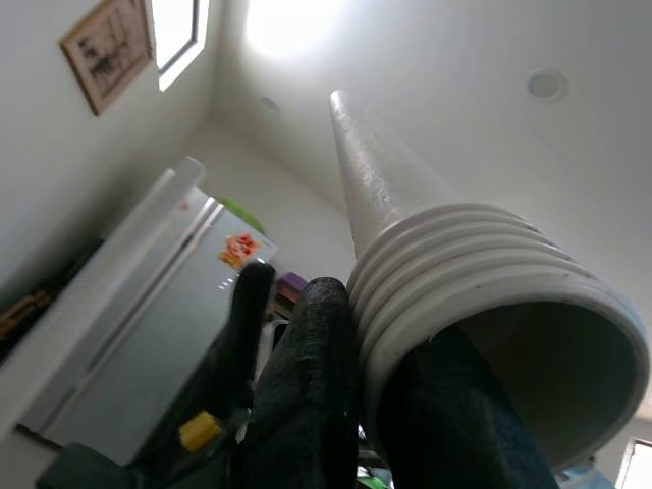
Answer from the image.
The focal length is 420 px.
The estimated depth of the spot at pixel (387, 161) from the camera is twelve centimetres.
As for the spot at pixel (337, 323) and the spot at pixel (373, 215), the farther away is the spot at pixel (373, 215).
From the viewpoint of this photo, the spot at pixel (373, 272) is eight centimetres away.
The estimated distance from the spot at pixel (568, 295) to the spot at pixel (307, 317) is four centimetres.
The camera is separated from the spot at pixel (392, 267) by seven centimetres.
